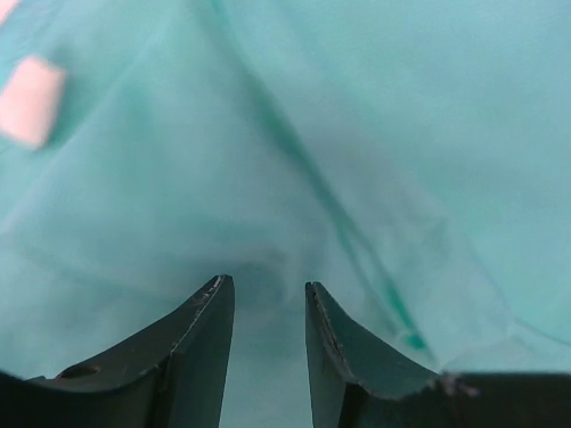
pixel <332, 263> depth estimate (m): 0.17
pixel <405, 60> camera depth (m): 0.16
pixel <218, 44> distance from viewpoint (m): 0.15
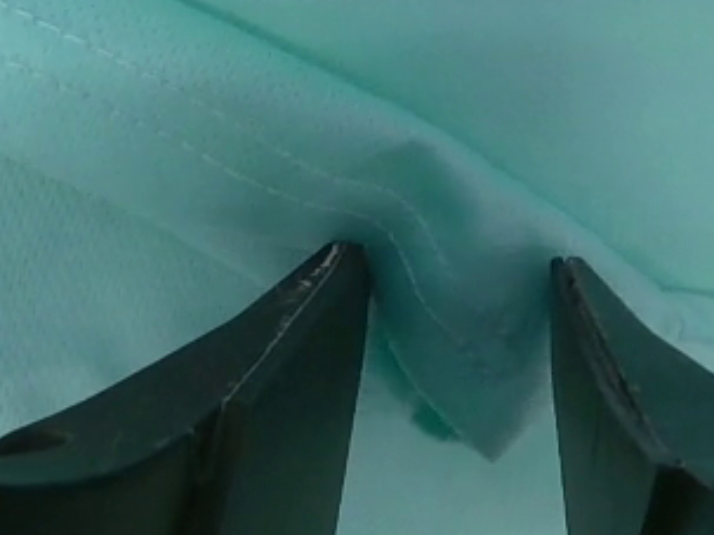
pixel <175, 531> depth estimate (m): 0.07
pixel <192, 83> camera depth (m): 0.14
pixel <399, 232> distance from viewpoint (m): 0.15
